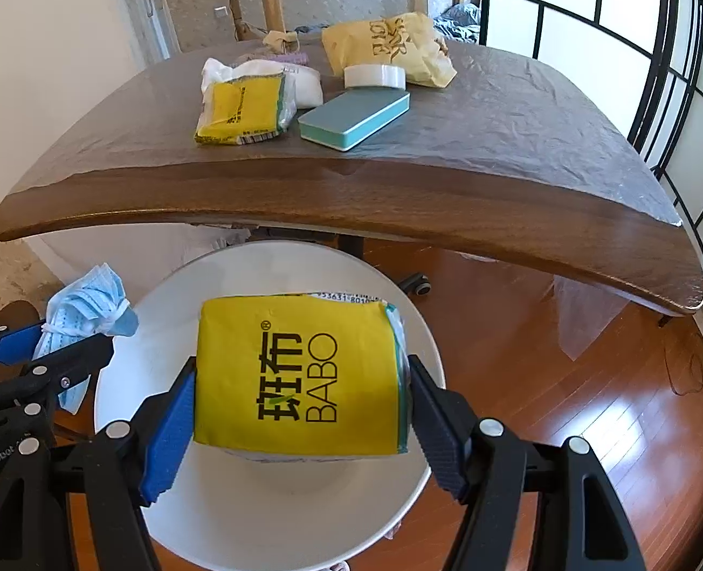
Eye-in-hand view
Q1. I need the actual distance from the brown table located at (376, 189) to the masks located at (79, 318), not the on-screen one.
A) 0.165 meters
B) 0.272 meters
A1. A

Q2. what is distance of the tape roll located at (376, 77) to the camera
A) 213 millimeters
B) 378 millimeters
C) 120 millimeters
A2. A

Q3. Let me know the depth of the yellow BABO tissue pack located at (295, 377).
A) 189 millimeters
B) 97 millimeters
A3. B

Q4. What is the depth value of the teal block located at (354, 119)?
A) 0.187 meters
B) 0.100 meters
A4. A

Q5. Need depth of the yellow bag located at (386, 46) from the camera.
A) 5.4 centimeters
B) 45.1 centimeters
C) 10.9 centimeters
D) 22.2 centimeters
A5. D

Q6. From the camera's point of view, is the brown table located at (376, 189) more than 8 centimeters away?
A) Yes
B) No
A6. A

